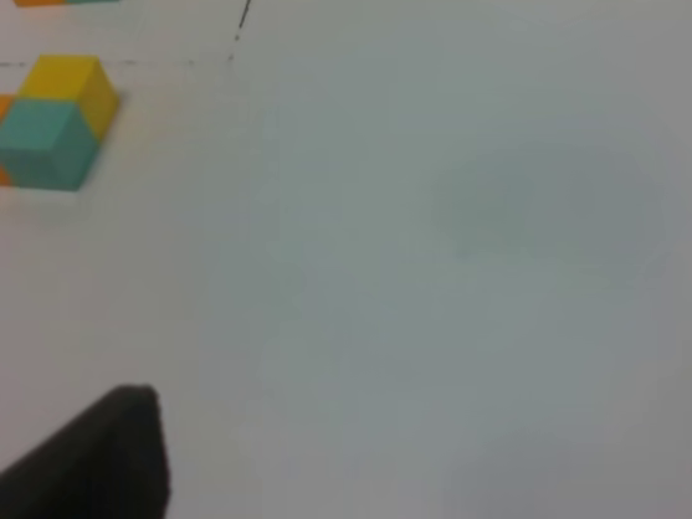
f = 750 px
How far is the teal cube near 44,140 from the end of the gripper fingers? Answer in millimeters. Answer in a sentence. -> The gap is 361 mm.
